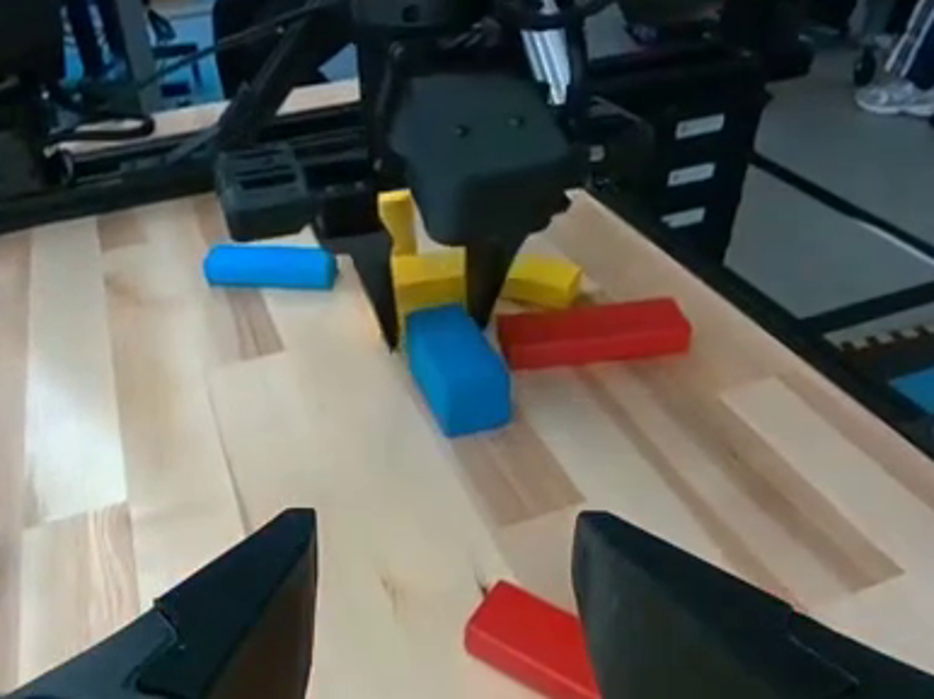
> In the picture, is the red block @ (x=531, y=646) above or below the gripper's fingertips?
In the picture, the red block @ (x=531, y=646) is below the gripper's fingertips.
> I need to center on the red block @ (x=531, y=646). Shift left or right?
Confirmed: right.
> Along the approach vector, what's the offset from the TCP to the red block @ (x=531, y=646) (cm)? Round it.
That'd be 11 centimetres.
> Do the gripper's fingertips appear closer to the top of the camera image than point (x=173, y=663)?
Yes.
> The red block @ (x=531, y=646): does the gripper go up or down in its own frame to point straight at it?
Shift down.
